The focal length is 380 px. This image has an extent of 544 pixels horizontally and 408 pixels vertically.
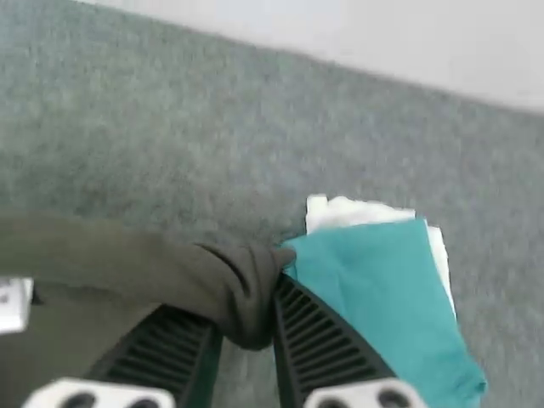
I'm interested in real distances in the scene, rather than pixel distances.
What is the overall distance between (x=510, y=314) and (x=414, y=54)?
0.319 m

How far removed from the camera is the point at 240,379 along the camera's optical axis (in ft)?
1.045

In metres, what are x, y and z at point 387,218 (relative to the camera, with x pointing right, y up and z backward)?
(0.122, -0.019, -0.396)

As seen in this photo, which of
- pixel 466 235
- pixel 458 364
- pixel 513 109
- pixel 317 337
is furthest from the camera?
pixel 513 109

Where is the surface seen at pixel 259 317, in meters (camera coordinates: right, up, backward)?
(-0.003, -0.035, -0.114)

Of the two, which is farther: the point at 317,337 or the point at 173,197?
the point at 173,197

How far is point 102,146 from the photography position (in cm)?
38.2

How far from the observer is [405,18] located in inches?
17.54

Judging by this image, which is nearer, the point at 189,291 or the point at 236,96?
the point at 189,291

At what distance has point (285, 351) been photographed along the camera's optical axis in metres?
0.090

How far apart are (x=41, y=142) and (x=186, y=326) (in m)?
0.350

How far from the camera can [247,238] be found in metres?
0.368

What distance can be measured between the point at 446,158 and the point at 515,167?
3.82 inches

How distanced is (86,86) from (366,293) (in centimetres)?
35.1

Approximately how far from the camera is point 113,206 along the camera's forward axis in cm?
36.0

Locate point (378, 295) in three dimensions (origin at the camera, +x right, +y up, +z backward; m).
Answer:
(0.099, -0.085, -0.346)

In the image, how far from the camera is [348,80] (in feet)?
1.562

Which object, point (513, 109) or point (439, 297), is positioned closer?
point (439, 297)

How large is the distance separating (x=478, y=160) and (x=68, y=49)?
0.489 metres

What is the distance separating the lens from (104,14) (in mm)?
451

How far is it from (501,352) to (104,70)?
0.495 metres

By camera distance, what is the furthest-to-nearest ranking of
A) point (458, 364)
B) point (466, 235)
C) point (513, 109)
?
1. point (513, 109)
2. point (466, 235)
3. point (458, 364)

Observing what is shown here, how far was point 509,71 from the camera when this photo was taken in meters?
0.495
